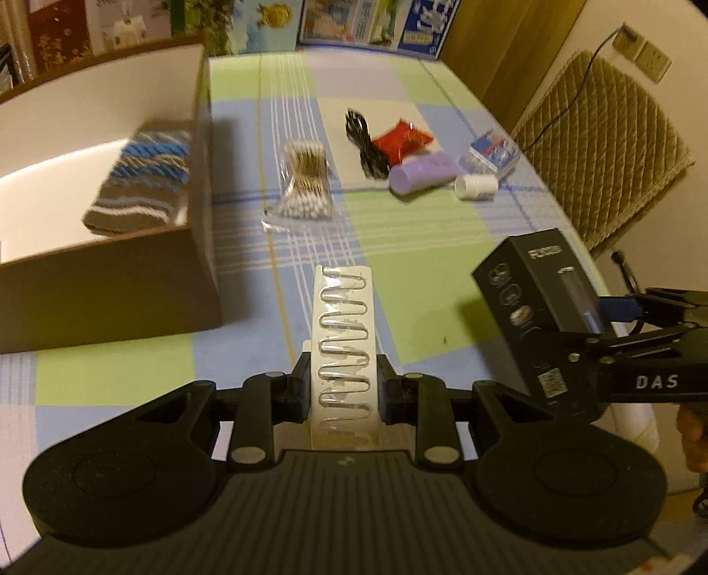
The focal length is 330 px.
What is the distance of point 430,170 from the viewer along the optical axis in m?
0.324

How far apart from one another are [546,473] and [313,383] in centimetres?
9.9

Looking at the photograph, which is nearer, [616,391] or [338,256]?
[616,391]

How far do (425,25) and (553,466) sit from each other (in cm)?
66.9

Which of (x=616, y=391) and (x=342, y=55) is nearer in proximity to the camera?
(x=616, y=391)

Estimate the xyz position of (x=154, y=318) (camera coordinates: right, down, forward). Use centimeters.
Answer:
(-12.2, 2.3, 18.4)

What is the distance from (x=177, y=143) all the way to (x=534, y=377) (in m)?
0.352

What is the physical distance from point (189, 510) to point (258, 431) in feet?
0.095

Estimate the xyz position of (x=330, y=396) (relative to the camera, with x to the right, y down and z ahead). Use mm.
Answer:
(-7, 47, 129)

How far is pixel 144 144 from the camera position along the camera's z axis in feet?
0.860

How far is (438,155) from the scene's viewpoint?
354 mm

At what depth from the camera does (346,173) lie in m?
0.329

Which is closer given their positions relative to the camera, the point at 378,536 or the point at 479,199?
the point at 378,536

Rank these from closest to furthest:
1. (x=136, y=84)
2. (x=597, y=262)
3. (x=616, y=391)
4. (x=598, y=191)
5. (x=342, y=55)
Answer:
(x=616, y=391) → (x=136, y=84) → (x=342, y=55) → (x=598, y=191) → (x=597, y=262)

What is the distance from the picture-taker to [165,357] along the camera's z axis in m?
0.207

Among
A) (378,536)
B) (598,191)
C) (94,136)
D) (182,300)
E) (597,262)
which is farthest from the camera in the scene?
(597,262)

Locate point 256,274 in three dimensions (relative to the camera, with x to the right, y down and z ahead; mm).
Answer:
(-71, -6, 255)

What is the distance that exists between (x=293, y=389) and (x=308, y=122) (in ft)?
1.122

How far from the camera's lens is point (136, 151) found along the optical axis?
25.8cm

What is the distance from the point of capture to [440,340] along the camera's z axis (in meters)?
0.259

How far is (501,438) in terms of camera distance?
0.062 m

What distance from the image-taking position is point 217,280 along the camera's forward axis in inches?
9.65

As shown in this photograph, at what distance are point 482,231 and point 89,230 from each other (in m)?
0.394
